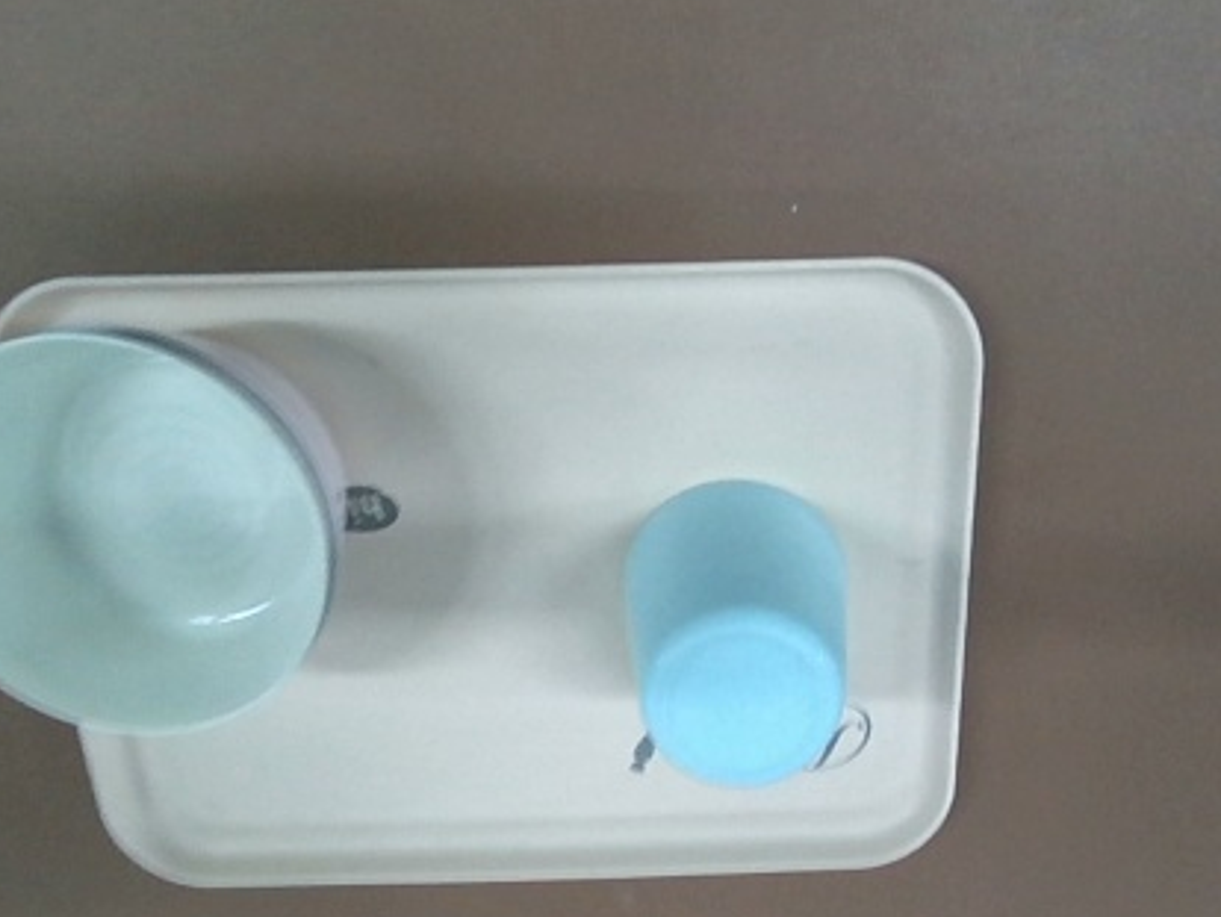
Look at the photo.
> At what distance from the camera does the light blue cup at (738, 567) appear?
32.5 centimeters
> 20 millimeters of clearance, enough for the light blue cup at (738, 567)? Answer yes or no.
no
